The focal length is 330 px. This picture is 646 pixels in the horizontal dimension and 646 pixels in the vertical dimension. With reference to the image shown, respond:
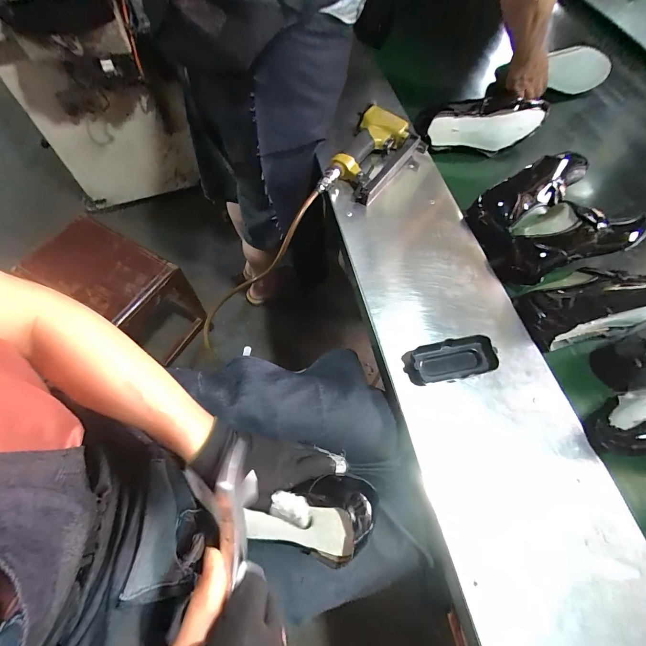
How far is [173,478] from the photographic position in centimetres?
41.9

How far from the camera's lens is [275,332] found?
1299 mm

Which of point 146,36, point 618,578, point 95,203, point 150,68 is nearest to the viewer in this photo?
point 618,578

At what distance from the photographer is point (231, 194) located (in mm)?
944

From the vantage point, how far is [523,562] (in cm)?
36.8

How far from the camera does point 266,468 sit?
1.174 ft

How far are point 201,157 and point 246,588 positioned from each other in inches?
36.57

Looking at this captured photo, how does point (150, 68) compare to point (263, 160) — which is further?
point (150, 68)

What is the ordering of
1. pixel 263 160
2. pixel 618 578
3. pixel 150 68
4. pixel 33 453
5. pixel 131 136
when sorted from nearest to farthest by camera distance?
pixel 33 453
pixel 618 578
pixel 263 160
pixel 150 68
pixel 131 136

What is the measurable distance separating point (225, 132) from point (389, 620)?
1234 millimetres

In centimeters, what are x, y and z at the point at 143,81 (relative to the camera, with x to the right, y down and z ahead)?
(-55.5, -74.5, 101.1)

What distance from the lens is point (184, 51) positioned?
0.529 m

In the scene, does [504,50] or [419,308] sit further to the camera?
[504,50]

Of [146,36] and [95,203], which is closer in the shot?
[146,36]

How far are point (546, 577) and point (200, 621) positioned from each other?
369mm

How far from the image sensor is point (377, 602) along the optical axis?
0.869 metres

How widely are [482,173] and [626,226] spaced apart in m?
0.327

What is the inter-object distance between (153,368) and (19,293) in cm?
13.5

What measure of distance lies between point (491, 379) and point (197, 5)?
65.3cm

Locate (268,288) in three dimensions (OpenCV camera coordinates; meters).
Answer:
(-0.197, -0.124, 1.189)

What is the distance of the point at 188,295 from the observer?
1.006 meters

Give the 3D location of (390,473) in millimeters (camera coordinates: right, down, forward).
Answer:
(88, 196, 427)

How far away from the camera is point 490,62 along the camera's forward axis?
1042mm
